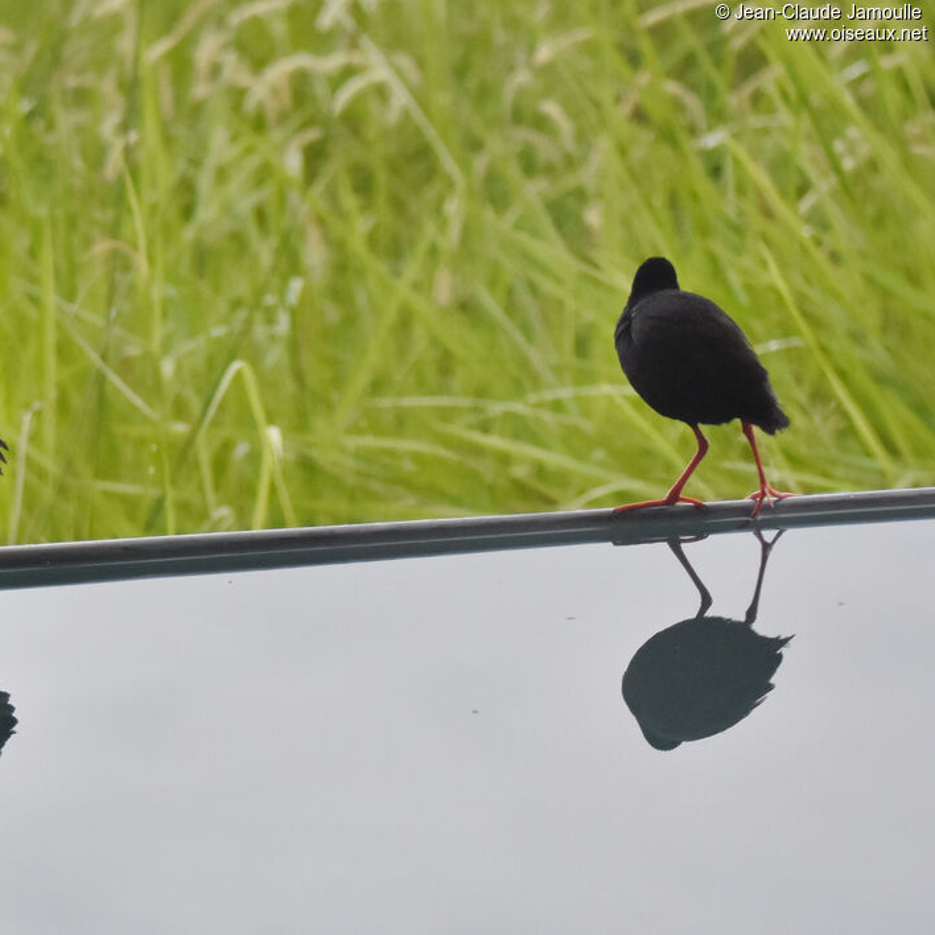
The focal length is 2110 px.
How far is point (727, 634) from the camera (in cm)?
105.3
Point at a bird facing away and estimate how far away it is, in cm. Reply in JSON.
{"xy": [695, 371], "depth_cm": 135.0}
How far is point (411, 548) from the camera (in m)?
1.174
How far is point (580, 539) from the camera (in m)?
1.205
